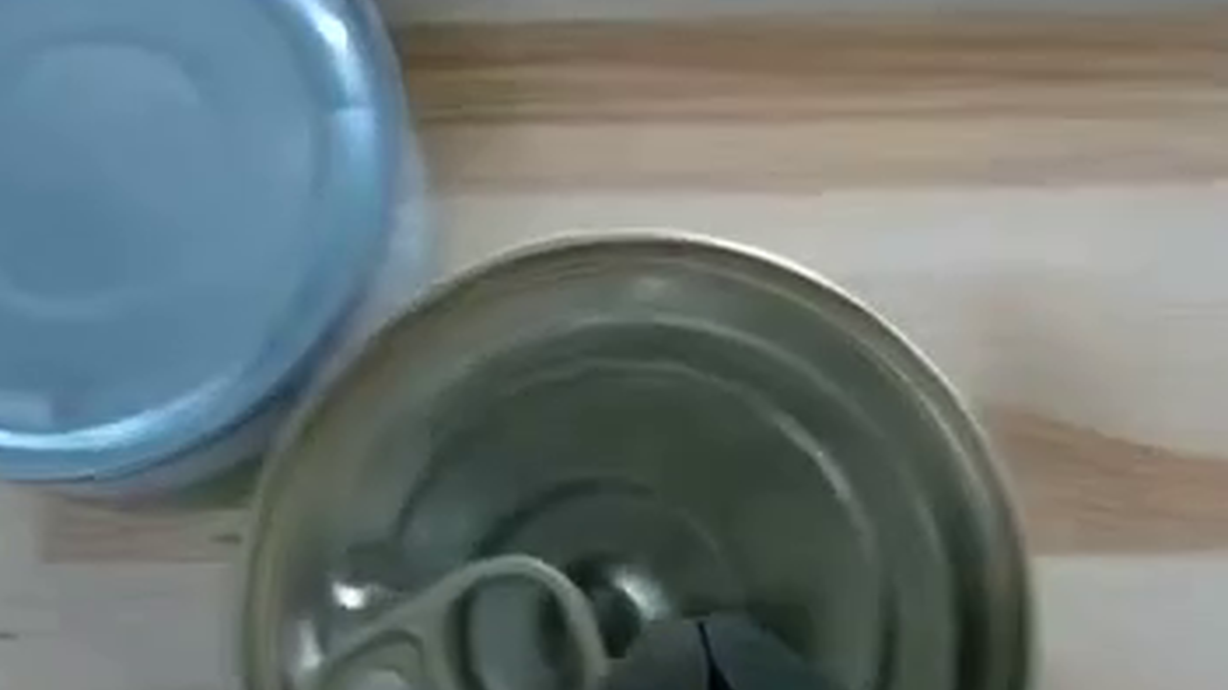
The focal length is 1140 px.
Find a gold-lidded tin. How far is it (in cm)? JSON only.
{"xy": [634, 411], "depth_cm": 12.2}
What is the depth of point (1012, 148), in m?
0.172
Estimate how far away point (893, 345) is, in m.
0.121
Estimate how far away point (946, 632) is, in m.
0.117
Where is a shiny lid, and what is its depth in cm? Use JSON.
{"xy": [82, 138], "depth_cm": 14.3}
